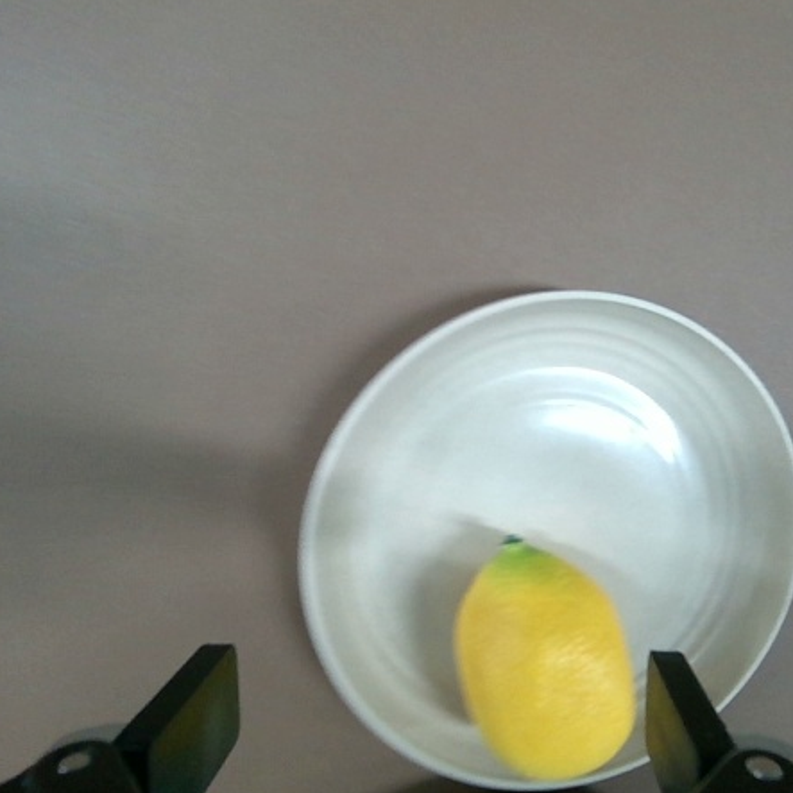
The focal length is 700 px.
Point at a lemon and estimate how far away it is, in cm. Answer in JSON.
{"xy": [539, 636], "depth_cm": 23.2}
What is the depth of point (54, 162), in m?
0.233
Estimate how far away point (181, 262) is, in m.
0.245
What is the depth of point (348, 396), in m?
0.264
